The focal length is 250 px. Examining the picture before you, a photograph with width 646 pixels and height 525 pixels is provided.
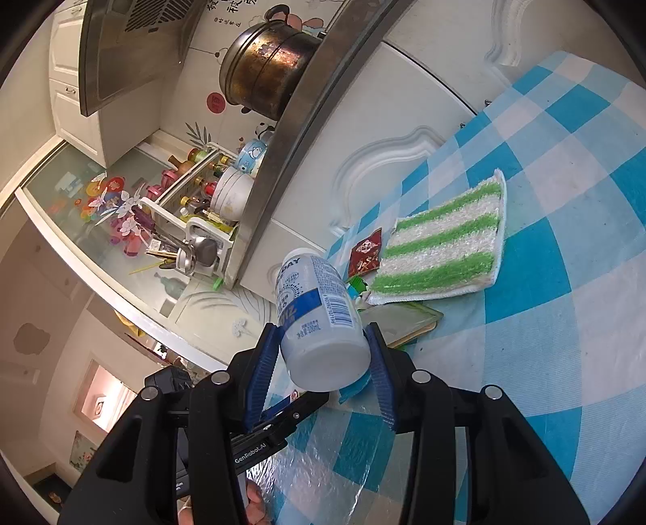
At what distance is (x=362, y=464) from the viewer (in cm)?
13.3

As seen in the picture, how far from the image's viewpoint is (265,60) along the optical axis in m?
0.38

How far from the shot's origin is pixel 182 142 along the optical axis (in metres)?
1.03

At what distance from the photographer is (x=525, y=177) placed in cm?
13.3

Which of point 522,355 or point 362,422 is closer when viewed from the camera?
point 522,355

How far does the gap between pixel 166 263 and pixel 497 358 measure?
0.85 meters

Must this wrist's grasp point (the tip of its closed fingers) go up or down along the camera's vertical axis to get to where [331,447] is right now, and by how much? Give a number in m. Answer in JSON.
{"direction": "down", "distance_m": 0.117}

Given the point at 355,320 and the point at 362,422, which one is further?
the point at 362,422

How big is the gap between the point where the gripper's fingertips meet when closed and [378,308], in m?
0.09

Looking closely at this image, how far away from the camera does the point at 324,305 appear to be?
109mm

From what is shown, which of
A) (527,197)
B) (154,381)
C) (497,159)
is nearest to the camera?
(527,197)

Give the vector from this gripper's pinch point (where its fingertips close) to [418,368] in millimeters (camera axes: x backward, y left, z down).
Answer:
(-22, -62, 32)

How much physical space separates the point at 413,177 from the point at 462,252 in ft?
0.75

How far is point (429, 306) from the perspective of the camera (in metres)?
0.17

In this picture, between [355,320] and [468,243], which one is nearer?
[355,320]

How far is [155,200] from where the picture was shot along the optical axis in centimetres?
65.2

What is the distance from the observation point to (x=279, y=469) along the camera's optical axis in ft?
0.69

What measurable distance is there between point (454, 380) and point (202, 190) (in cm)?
85.7

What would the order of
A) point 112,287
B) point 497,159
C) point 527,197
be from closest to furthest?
point 527,197 < point 497,159 < point 112,287

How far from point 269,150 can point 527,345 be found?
405mm

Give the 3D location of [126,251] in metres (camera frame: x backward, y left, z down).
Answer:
(-0.749, 0.780, -0.063)

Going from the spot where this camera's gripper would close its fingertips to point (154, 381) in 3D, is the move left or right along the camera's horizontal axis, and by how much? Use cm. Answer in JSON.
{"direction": "left", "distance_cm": 13.7}

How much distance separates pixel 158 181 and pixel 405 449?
1.28 meters

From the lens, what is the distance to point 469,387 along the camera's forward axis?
0.11 metres

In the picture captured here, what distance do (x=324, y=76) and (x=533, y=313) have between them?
0.33m

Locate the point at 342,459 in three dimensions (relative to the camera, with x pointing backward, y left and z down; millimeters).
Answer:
(-151, -14, 150)

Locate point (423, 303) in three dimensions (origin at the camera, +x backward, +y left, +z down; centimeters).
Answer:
(-18.3, -7.7, 2.8)
